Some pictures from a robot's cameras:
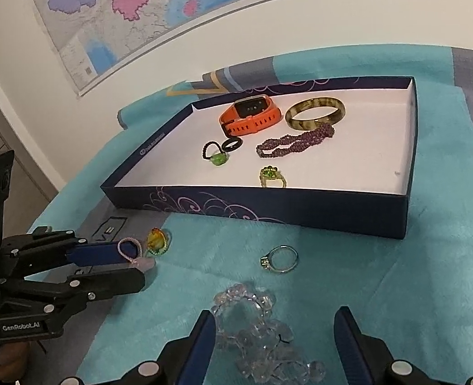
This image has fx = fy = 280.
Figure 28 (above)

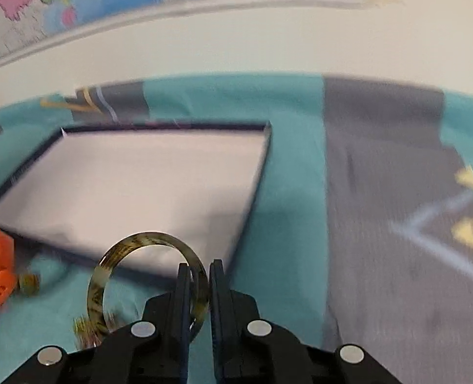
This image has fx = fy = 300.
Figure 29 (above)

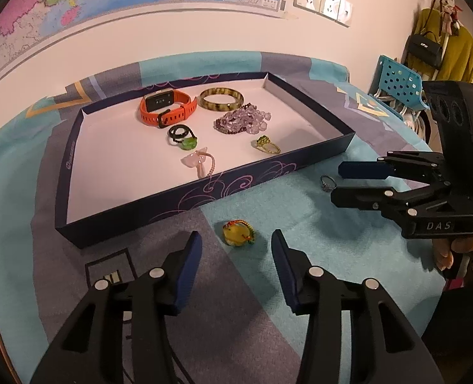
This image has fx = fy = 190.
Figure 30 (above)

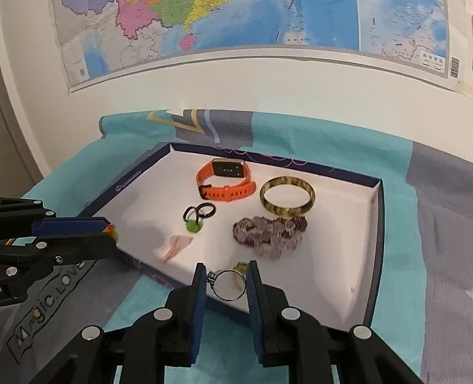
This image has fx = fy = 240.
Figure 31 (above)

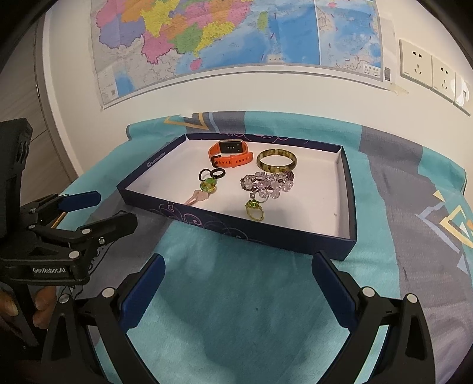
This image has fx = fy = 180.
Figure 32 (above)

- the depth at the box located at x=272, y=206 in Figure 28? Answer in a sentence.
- The distance from the camera to the box located at x=272, y=206 in Figure 28 is 168 mm.
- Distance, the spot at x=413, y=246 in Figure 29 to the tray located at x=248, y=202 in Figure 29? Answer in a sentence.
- The Euclidean distance from the spot at x=413, y=246 in Figure 29 to the tray located at x=248, y=202 in Figure 29 measures 145 mm.
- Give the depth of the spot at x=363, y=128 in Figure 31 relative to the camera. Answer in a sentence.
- The spot at x=363, y=128 in Figure 31 has a depth from the camera of 304 mm.
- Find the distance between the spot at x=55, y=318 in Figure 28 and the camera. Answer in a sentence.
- Relative to the camera, the spot at x=55, y=318 in Figure 28 sits at a depth of 122 mm.
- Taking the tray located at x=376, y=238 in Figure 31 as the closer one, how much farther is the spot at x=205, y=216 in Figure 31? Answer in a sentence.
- The extra depth of the spot at x=205, y=216 in Figure 31 over the tray located at x=376, y=238 in Figure 31 is 66 mm.
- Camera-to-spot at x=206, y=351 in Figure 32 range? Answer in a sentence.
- The spot at x=206, y=351 in Figure 32 appears at a camera distance of 100 mm.
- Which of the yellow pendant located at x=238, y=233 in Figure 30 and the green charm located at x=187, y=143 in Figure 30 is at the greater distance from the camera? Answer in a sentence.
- Depth comparison of the yellow pendant located at x=238, y=233 in Figure 30 and the green charm located at x=187, y=143 in Figure 30: the farther is the green charm.
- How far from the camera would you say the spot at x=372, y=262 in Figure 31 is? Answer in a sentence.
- From where the picture was taken, the spot at x=372, y=262 in Figure 31 is about 171 mm away.
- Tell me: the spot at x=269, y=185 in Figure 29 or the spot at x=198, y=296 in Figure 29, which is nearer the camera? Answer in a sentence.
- Measured from the camera, the closer of the spot at x=269, y=185 in Figure 29 and the spot at x=198, y=296 in Figure 29 is the spot at x=198, y=296 in Figure 29.
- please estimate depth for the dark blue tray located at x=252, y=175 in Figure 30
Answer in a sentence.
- The photo places the dark blue tray located at x=252, y=175 in Figure 30 at a depth of 149 mm.
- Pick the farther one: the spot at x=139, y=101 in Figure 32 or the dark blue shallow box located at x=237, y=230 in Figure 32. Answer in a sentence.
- Between the spot at x=139, y=101 in Figure 32 and the dark blue shallow box located at x=237, y=230 in Figure 32, the one lying at greater depth is the spot at x=139, y=101 in Figure 32.
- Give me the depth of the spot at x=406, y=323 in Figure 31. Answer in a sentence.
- The spot at x=406, y=323 in Figure 31 is at a depth of 129 mm.
